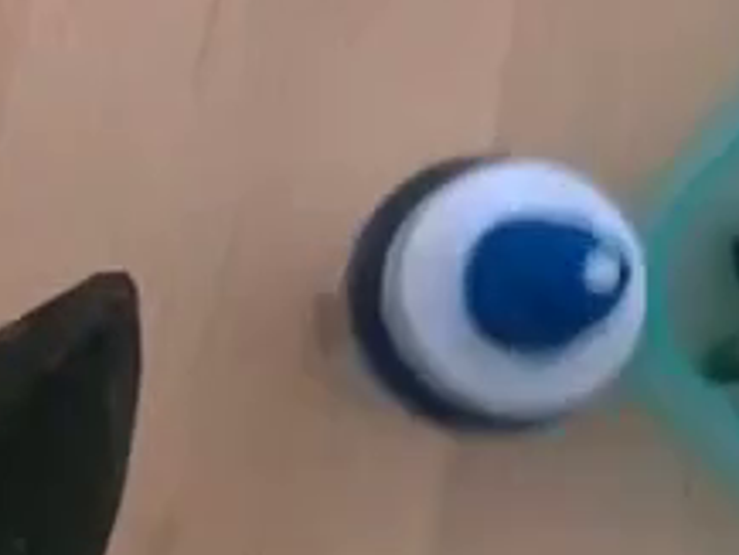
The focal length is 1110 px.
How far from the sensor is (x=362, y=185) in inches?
8.56

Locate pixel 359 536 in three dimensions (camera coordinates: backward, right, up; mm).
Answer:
(-212, -2, -47)

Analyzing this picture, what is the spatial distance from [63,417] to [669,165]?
15.9cm

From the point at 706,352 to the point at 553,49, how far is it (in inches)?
2.64

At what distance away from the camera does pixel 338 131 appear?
0.715 feet

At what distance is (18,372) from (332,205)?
0.134m

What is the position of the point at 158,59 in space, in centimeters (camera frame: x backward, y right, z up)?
(-21.5, -4.1, 4.3)

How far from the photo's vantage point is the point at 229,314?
0.213 metres

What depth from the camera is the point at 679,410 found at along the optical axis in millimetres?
221

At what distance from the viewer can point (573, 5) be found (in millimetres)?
226

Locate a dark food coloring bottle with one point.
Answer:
(498, 294)

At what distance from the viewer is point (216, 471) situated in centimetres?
21.0

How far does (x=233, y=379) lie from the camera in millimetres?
212

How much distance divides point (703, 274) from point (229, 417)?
97mm

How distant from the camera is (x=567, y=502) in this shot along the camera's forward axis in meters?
0.217
